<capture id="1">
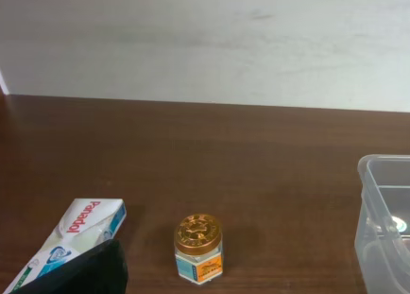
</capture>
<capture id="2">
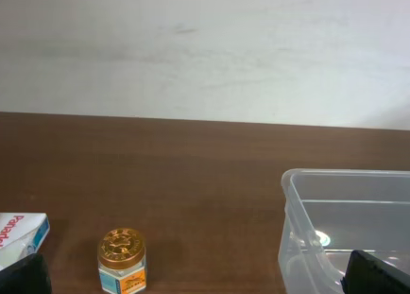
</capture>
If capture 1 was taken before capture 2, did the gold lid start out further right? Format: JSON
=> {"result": "yes"}
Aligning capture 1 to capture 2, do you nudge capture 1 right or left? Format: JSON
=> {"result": "left"}
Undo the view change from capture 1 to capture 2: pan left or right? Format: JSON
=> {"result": "left"}
